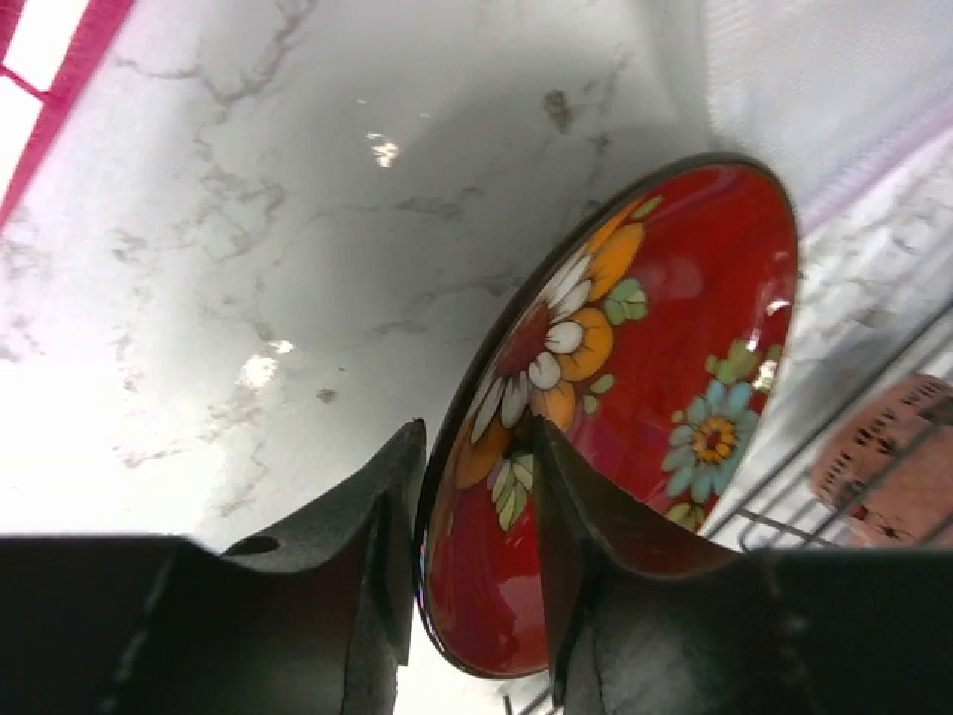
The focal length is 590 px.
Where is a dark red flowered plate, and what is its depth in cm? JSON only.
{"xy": [644, 335], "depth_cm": 17.4}
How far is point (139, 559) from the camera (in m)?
0.034
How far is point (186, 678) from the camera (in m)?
0.038
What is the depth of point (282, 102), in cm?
11.5
